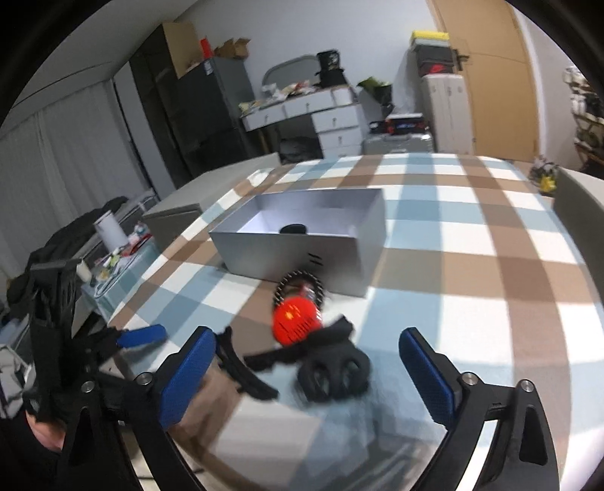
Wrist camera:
Operator: How much distance separates the camera from the point at (285, 392)? No need to be exact. Say it as you would aloud.
Robot: fifteen centimetres
Operator: Roughly how far is the point at (401, 371) from the point at (252, 156) in the actual scene? No need to be exact. Say it as you would aloud.
Robot: two hundred fifteen centimetres
Operator: From this vantage point, how far off is the point at (279, 234)? No need to be exact. Say it as you would aloud.
Robot: twenty centimetres
Operator: distance the point at (334, 65) and the point at (223, 342)
No need to be exact. Say it as you would aloud.
Robot: one hundred eighty-two centimetres
Operator: How far away from the viewer does the point at (334, 65) sit? No need to be exact. Say it as you would aloud.
Robot: one hundred twenty-two centimetres
